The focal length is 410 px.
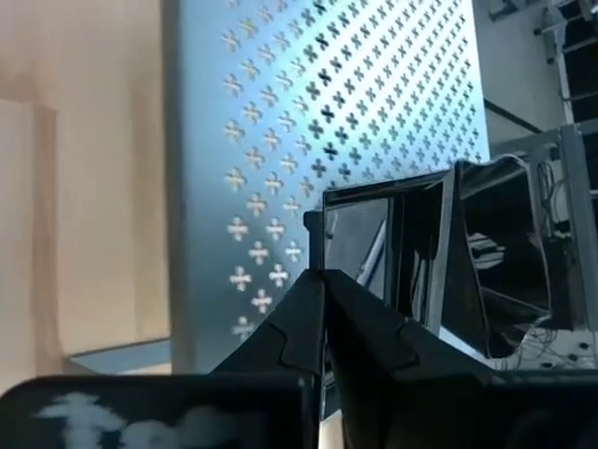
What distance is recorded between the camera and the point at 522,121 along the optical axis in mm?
3110

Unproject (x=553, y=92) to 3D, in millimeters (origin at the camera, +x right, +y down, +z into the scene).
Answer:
(2352, -1215, 3737)

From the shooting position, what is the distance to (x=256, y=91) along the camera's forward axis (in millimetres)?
144

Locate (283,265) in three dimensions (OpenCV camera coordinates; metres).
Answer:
(-0.006, 0.014, 0.146)

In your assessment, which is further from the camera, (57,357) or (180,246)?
(57,357)

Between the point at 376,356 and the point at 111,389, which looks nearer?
the point at 111,389

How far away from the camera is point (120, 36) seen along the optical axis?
0.876 feet

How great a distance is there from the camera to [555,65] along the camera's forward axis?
3.774m

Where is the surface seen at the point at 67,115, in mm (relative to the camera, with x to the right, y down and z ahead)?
(-139, -66, 240)

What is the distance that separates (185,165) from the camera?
124 millimetres

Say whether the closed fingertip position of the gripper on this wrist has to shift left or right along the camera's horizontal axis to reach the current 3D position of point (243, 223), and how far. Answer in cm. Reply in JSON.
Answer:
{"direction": "left", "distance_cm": 2.8}

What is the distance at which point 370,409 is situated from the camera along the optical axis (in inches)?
2.74

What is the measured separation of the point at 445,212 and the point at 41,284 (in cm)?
21.4

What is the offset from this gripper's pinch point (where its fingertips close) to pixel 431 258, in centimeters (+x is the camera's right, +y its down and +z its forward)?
(3.6, -0.7, 3.0)

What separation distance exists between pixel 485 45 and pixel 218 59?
3171mm

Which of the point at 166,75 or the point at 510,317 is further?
the point at 510,317

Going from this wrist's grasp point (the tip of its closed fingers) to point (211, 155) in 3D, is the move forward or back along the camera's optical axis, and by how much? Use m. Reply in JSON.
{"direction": "forward", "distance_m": 0.020}

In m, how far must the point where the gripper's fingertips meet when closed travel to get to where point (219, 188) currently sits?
0.050

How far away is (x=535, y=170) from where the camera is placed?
102.91 inches

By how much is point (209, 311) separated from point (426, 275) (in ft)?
0.238

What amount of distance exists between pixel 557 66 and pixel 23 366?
4636 millimetres

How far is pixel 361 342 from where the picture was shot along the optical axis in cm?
7.2

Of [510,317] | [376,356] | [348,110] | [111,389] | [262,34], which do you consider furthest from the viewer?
[510,317]

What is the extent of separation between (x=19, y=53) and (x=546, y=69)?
4374 millimetres

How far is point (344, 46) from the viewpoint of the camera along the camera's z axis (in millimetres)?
183

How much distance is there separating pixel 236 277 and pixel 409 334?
7.2cm

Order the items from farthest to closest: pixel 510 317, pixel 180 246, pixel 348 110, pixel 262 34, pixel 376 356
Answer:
pixel 510 317 > pixel 348 110 > pixel 262 34 > pixel 180 246 > pixel 376 356
